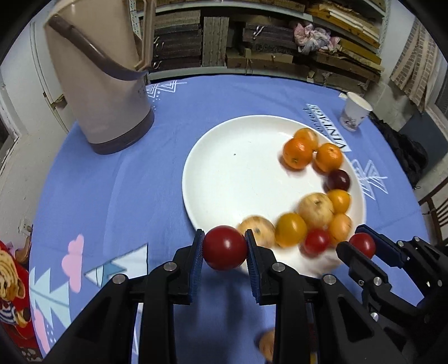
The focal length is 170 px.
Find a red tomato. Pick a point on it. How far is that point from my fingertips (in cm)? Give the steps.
Where the fingertips would meet: at (224, 235), depth ≈ 13.1 cm
Red tomato: at (224, 248), depth ≈ 10.2 cm
Ahead = object depth − fingertip depth = 10.2 − 13.1 = -2.9 cm
Right of the fingertips ≈ 0.0 cm
Down from the fingertips ≈ 0.1 cm
Total distance = √(ahead² + right² + down²) = √((-2.9)² + 0.0² + 0.1²) = 2.9 cm
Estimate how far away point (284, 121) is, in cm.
27.4
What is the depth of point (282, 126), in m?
0.28
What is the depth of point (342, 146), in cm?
29.8
